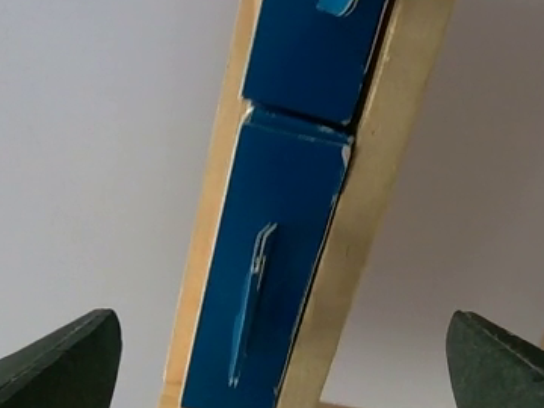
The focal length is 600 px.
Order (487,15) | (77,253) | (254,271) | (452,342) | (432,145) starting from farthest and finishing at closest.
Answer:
(77,253), (432,145), (487,15), (254,271), (452,342)

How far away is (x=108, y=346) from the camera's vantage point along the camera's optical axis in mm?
140

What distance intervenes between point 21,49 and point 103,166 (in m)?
0.09

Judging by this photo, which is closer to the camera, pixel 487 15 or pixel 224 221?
pixel 224 221

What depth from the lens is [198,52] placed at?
0.41m

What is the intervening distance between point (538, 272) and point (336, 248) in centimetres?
33.6

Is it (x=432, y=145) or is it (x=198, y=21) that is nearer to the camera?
(x=198, y=21)

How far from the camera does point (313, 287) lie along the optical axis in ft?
0.64

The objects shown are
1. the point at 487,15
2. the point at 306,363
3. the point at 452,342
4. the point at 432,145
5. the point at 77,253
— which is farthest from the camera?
the point at 77,253

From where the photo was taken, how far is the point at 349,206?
185 millimetres

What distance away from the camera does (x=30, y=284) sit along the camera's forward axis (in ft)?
1.56

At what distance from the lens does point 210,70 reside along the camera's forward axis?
1.360 ft

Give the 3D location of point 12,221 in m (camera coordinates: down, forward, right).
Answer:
(0.014, 0.455, -0.197)

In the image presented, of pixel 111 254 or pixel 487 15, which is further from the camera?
pixel 111 254

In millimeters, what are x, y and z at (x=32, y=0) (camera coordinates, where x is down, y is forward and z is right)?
(-131, 394, -155)

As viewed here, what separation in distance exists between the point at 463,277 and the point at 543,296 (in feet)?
0.22

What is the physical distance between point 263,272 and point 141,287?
0.31 metres

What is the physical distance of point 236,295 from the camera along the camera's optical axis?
0.647 ft

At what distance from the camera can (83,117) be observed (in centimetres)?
42.4

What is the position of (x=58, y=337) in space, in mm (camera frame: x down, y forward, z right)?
(27, 121, -44)

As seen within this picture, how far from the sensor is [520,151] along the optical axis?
43.2 centimetres

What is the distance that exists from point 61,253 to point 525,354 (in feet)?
1.37

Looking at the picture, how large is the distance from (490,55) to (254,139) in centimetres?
29.1
